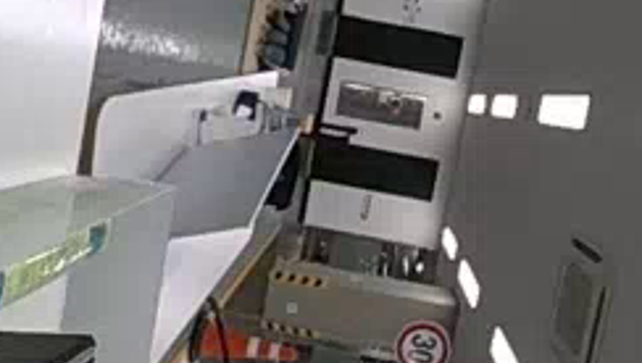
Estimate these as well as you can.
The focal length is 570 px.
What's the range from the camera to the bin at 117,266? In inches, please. 22.2 in
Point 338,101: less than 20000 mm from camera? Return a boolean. True
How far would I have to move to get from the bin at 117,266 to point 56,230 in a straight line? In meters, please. 0.168 m
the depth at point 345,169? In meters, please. 7.618 m
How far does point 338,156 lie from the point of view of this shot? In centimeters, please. 755.0 cm
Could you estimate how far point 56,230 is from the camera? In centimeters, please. 40.5 cm
